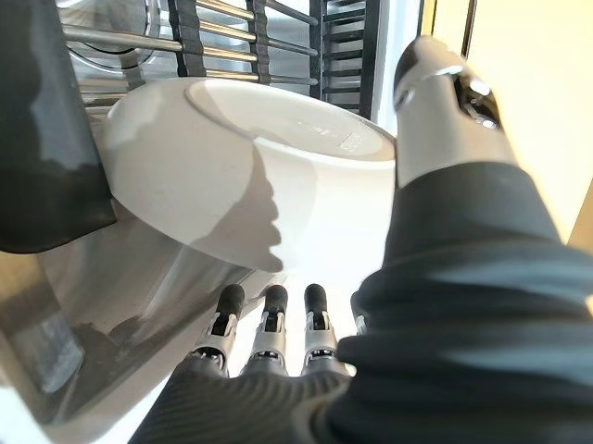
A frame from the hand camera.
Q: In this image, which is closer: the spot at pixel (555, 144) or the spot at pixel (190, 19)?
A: The spot at pixel (190, 19).
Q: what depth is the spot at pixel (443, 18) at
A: 14.1 in.
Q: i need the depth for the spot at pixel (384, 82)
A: 13.8 in.
